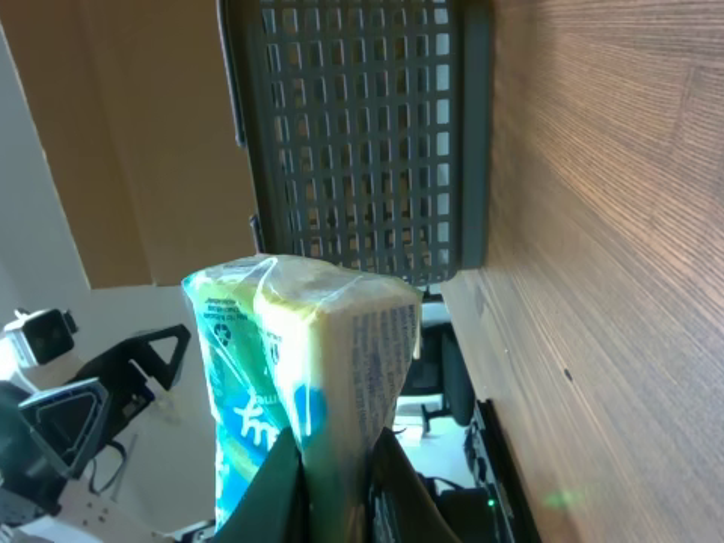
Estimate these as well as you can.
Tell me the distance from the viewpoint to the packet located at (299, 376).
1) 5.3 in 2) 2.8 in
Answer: 2)
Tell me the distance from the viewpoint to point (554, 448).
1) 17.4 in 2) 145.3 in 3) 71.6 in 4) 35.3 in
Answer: 1)
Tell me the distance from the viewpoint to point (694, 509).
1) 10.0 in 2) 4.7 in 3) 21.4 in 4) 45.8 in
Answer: 1)
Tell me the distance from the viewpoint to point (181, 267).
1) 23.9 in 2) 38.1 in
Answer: 2)
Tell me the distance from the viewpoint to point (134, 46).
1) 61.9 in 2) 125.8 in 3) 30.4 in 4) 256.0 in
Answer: 3)
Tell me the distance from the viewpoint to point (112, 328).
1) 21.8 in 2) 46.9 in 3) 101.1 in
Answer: 3)
